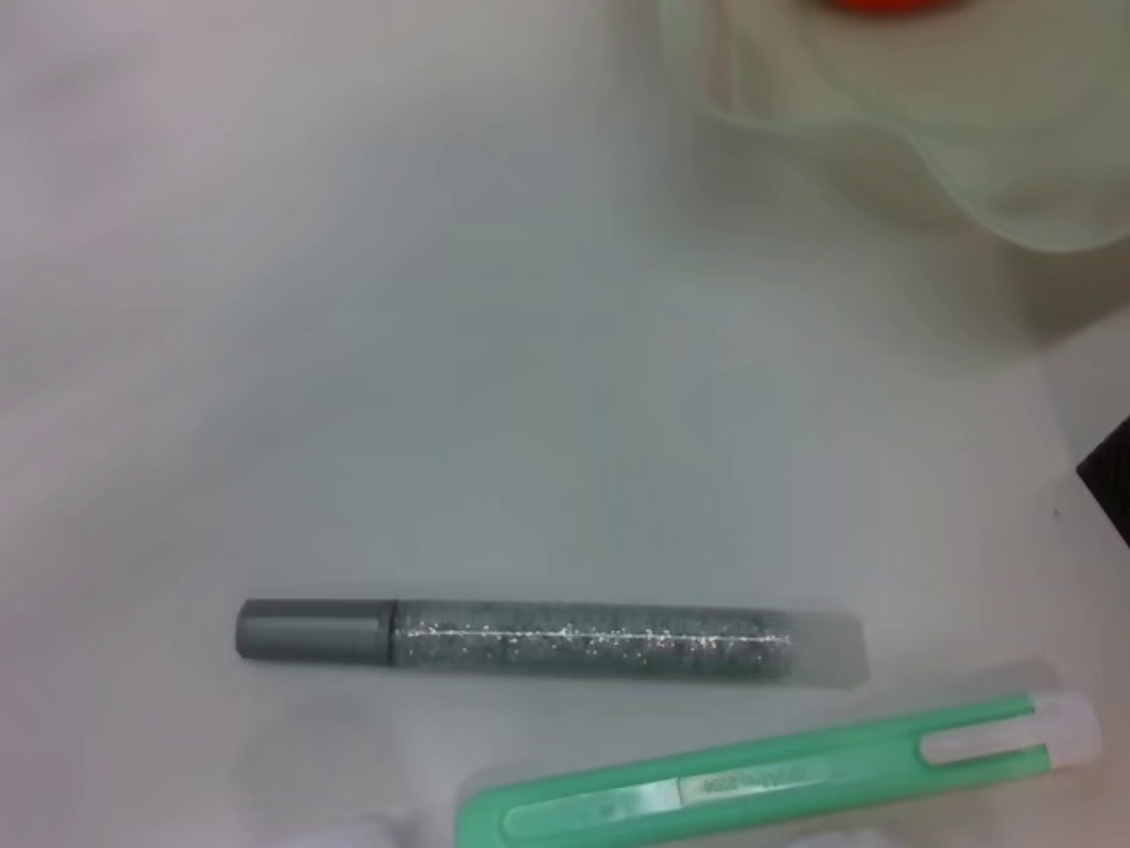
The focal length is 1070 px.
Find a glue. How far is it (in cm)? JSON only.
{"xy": [546, 642], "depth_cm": 22.1}
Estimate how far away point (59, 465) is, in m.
0.251
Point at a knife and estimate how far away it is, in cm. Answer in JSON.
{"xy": [758, 788], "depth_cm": 21.0}
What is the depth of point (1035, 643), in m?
0.229
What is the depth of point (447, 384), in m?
0.257
